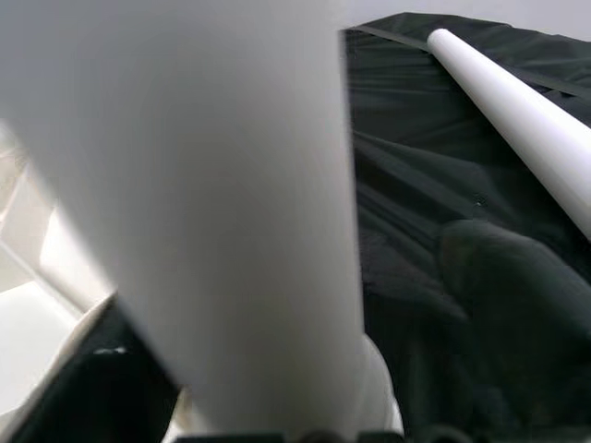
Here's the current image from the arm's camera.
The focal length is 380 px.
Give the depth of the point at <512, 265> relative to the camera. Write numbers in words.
Seven centimetres
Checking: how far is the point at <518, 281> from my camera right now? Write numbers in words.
Seven centimetres
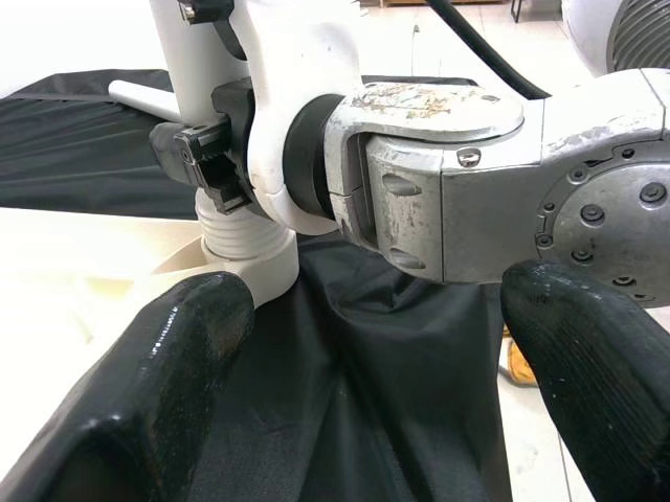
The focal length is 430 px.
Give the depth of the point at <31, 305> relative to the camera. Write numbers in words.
Twenty-three centimetres
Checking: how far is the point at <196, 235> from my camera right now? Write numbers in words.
Twenty-five centimetres
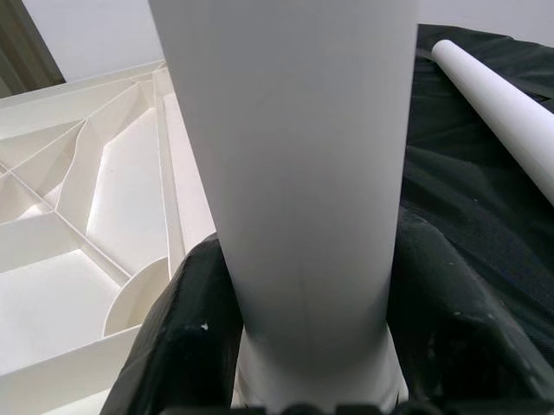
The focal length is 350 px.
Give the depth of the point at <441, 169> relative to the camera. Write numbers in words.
Twenty-three centimetres
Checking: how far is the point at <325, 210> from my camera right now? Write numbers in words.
Five centimetres
